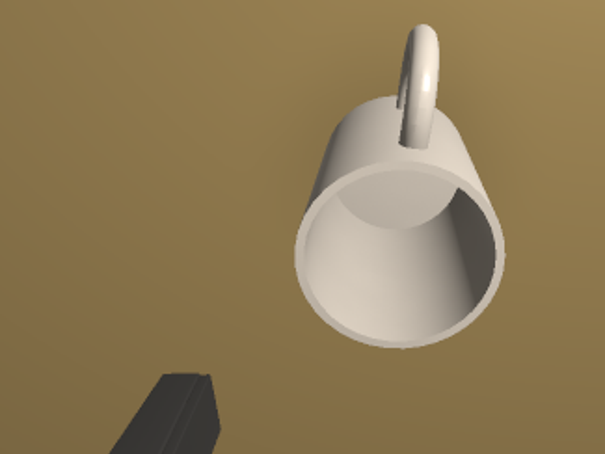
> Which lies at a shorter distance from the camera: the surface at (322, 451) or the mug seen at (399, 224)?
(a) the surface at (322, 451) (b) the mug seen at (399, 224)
(b) the mug seen at (399, 224)
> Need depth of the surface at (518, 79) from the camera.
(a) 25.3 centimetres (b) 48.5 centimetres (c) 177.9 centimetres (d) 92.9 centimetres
(a) 25.3 centimetres
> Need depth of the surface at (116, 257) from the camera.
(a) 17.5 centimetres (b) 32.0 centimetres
(b) 32.0 centimetres
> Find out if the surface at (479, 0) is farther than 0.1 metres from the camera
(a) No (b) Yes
(b) Yes
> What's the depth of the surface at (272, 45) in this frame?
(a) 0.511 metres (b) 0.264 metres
(b) 0.264 metres
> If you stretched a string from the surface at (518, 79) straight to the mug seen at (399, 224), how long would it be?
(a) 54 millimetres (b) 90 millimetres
(b) 90 millimetres
